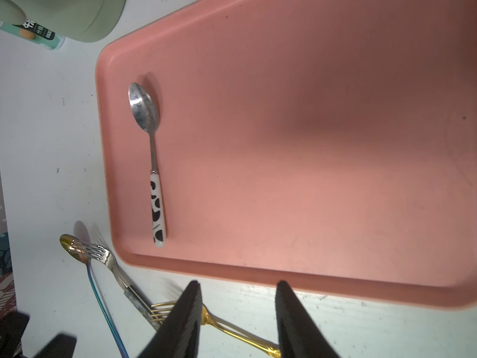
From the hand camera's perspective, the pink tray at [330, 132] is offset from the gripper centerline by 4.2 centimetres up.
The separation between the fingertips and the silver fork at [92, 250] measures 30.6 centimetres.
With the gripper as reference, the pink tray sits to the right.
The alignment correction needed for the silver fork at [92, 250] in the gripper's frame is 22.0 centimetres left and 14.0 centimetres down.
